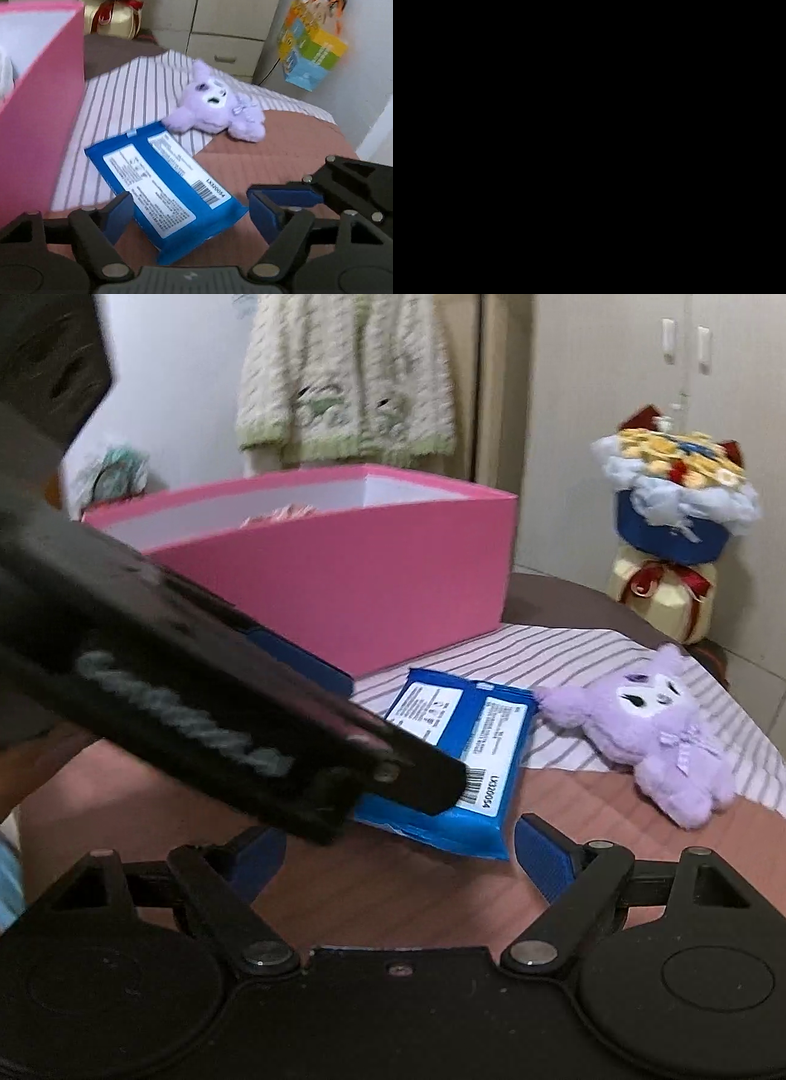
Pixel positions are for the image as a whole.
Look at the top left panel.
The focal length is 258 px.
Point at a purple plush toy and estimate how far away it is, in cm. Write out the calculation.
Position in the image: (217, 107)
Edge pixels: (182, 94), (263, 139)
Size in pixels = √((263 − 182)² + (139 − 94)²) = 93 px
True size ≈ 10.2 cm
Distance from the camera = focal length × true size ÷ size in pixels = 258 × 10.2 ÷ 93 = 28.3 cm
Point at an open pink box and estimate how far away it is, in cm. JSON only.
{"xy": [24, 131], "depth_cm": 12.6}
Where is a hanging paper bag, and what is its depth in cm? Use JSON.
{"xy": [310, 48], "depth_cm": 60.8}
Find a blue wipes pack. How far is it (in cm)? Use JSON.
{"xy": [165, 189], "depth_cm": 19.1}
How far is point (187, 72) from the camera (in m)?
0.38
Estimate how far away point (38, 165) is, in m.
0.15
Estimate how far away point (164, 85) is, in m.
0.32
